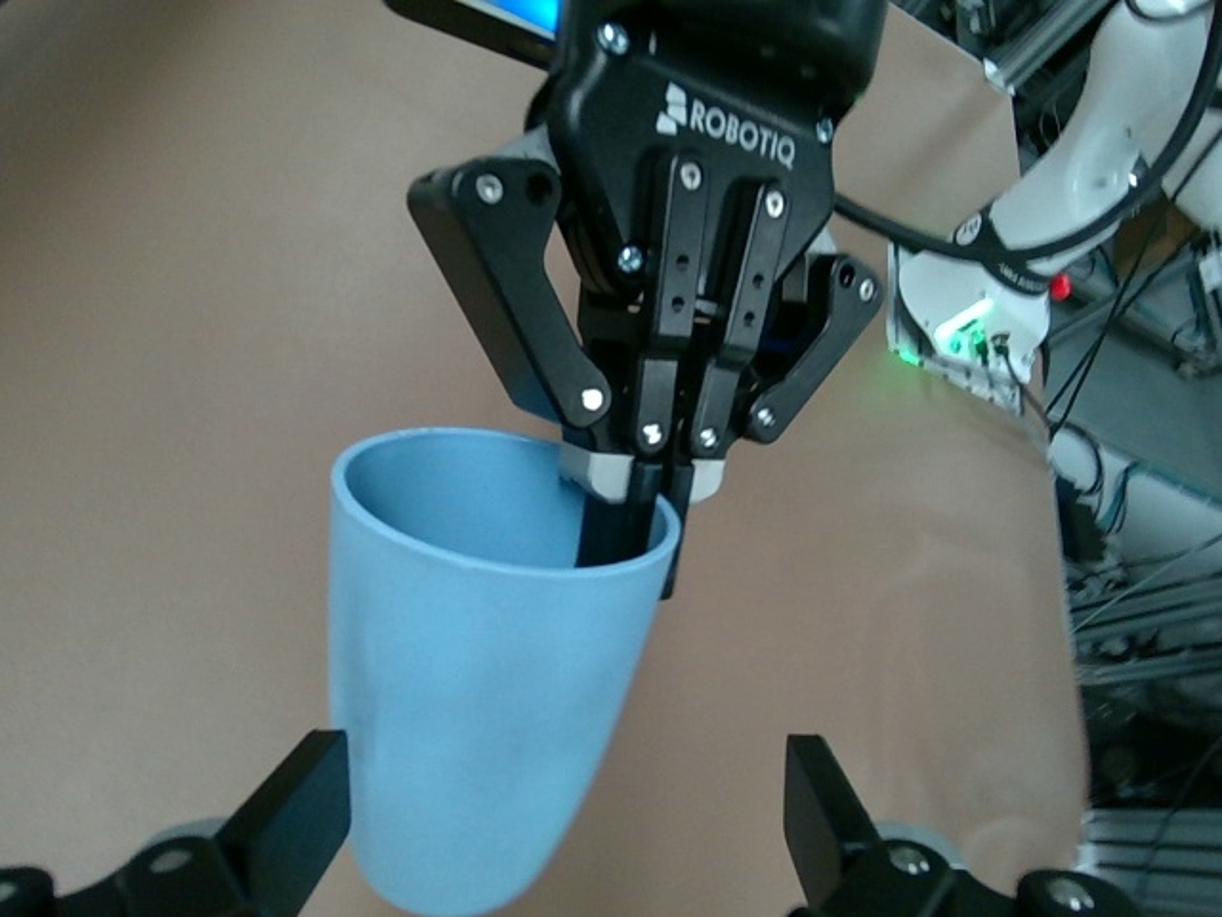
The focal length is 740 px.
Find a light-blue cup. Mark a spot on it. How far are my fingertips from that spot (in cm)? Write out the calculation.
Where the fingertips would meet: at (570, 746), depth ≈ 16.4 cm
Light-blue cup: at (485, 654), depth ≈ 17.5 cm
Ahead = object depth - fingertip depth = 17.5 - 16.4 = 1.1 cm
Right of the fingertips ≈ -2.1 cm
Down from the fingertips ≈ -1.8 cm
Distance = √(ahead² + right² + down²) = √(1.1² + (-2.1)² + (-1.8)²) = 3.0 cm
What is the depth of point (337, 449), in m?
0.59
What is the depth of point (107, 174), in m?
0.60
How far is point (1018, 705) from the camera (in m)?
0.77
